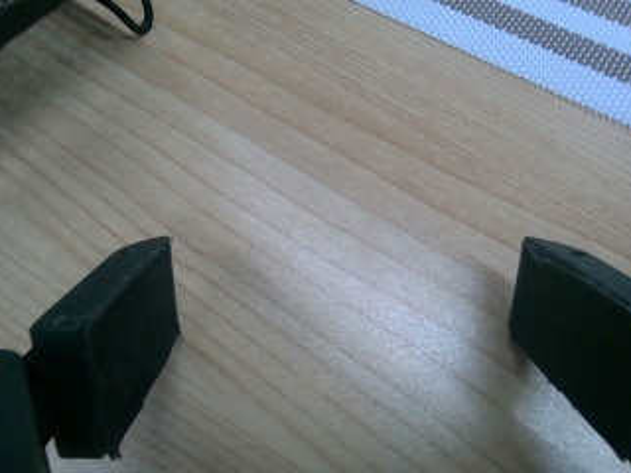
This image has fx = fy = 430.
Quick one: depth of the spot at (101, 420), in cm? 6.2
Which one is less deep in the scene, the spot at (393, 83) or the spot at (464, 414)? spot at (464, 414)
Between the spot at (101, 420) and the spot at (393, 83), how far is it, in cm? 11.6
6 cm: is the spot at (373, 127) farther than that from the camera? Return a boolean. True
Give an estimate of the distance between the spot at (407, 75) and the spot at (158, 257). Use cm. 9.5
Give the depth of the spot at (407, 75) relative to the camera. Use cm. 13.3
